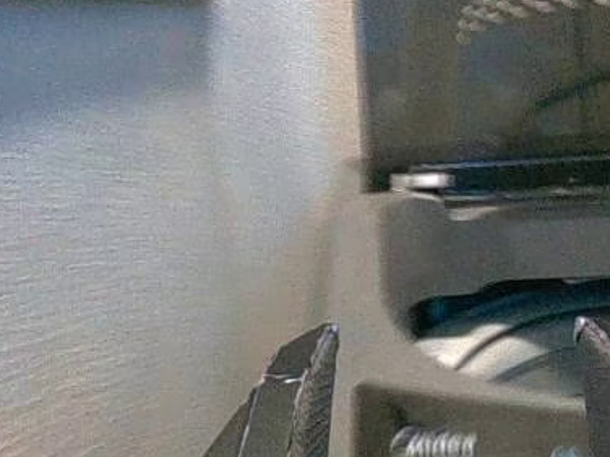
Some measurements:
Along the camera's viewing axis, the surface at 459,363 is 54.9 centimetres out.
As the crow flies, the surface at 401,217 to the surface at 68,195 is 24.5 centimetres.
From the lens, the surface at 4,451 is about 29.3 centimetres away.
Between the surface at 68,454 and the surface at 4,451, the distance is 5.7 centimetres.
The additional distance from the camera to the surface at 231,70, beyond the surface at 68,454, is 37.0 centimetres.
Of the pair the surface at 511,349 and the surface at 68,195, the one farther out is the surface at 511,349.
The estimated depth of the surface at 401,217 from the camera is 51.1 centimetres.
